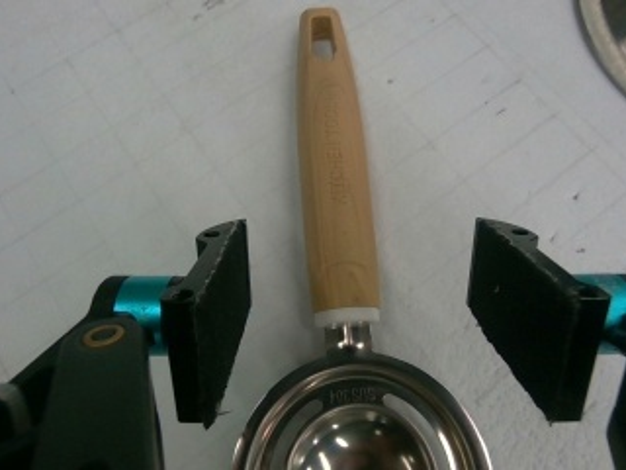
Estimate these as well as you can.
Which one's further back, point <110, 263> or point <605, 390>?
=> point <110, 263>
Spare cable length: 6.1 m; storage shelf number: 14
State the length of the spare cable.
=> The spare cable is 6.1 m long.
Quick one: depth of the handle at <337, 177> (mm)?
=> 138
Camera-to-point <141, 179> range (mm)?
=> 157
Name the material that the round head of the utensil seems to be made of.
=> Shiny metal
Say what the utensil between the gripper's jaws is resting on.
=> The utensil is lying on a white surface with faint lines.
Find the depth of point <570, 51>. Use mm.
=> 170
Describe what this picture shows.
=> A metal kitchen utensil with a light brown handle lies on a pale surface between the two black jaws of a gripper.
